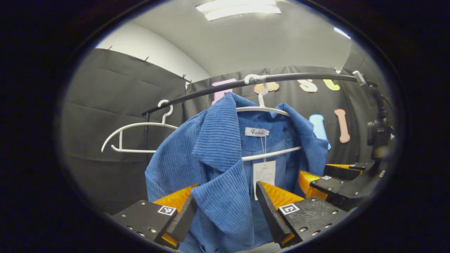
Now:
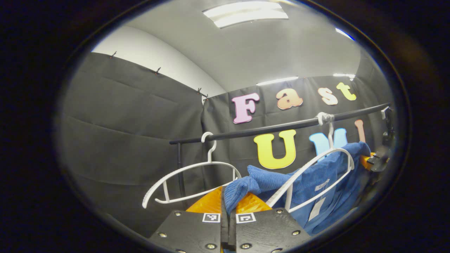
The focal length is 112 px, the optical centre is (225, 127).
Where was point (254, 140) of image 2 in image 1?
hidden
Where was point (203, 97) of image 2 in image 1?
[187, 82]
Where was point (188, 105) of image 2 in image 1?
[171, 90]
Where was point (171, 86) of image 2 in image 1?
[156, 72]
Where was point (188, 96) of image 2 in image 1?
[172, 81]
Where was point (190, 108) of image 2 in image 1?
[173, 92]
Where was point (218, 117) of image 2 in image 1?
[198, 100]
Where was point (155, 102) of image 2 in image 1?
[141, 87]
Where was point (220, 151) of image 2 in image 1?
hidden
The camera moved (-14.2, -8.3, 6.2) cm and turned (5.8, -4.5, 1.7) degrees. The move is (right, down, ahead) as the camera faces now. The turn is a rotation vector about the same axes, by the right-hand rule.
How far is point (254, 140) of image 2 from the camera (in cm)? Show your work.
Same point in image 1: hidden, so can't triangulate
Depth ≈ 90.7 cm
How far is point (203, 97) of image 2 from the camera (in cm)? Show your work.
Same point in image 1: (187, 82)
Lens distortion: too large to triangulate
Depth ≈ 142.4 cm
